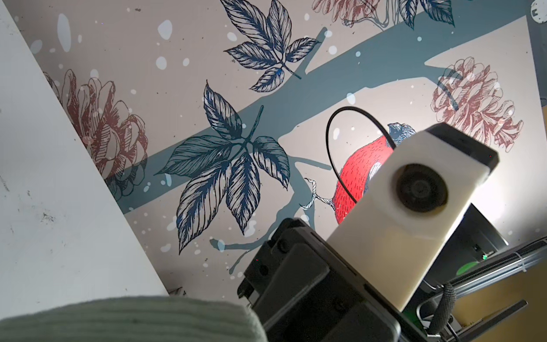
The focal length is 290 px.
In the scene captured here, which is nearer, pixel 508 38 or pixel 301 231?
pixel 301 231

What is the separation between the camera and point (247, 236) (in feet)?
2.320

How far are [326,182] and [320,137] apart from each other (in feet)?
0.329

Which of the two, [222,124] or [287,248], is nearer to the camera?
[287,248]

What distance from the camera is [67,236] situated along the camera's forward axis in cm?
41.4

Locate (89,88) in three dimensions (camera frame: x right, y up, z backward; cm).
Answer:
(-39.3, 16.2, -61.4)

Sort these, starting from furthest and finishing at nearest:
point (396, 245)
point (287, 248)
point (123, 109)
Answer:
point (123, 109), point (287, 248), point (396, 245)

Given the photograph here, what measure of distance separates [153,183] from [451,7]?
73.3 cm

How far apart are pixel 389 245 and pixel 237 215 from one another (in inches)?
22.50

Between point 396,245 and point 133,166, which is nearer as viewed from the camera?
point 396,245

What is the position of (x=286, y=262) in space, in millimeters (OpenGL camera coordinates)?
(6, -42, -141)

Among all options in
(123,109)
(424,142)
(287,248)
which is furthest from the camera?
(123,109)

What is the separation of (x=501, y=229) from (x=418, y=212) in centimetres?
83.0

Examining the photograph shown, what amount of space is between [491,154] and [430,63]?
2.084 feet

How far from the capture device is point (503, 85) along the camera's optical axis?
698 mm

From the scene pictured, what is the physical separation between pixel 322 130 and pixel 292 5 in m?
0.247

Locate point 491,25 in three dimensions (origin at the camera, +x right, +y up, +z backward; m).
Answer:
(0.460, 0.286, -0.670)

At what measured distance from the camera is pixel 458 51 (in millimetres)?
675

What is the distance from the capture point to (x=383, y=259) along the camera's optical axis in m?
0.150

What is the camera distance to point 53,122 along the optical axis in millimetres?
500

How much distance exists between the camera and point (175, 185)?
667 mm

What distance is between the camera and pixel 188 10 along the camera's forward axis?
60.8cm

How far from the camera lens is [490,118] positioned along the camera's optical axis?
0.711 metres
